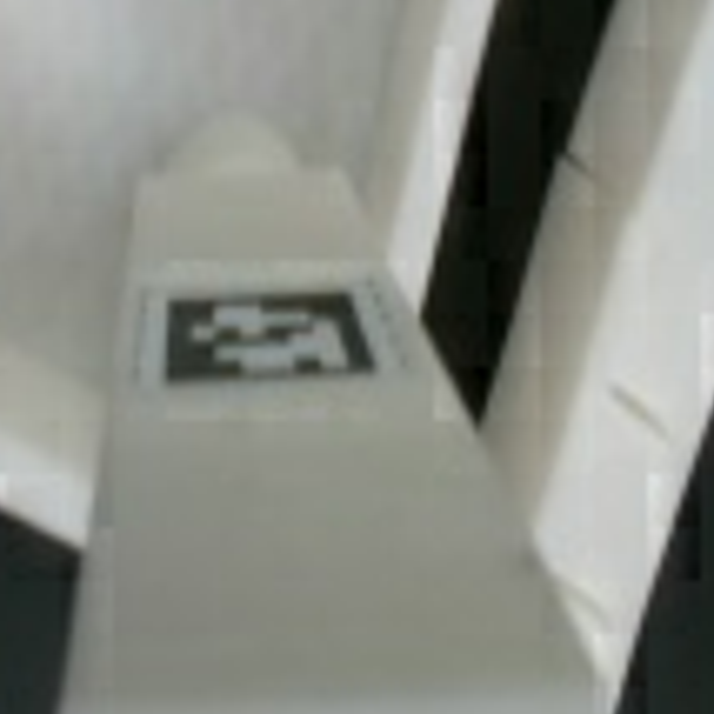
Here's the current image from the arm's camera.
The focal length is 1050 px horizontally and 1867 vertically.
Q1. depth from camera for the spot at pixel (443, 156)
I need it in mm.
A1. Around 163 millimeters.

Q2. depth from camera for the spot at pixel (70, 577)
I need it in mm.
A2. Around 191 millimeters.

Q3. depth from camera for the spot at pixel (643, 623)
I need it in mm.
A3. Around 213 millimeters.

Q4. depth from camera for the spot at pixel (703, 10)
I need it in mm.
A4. Around 164 millimeters.

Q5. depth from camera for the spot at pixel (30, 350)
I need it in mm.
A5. Around 180 millimeters.

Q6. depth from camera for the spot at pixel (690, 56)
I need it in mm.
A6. Around 165 millimeters.

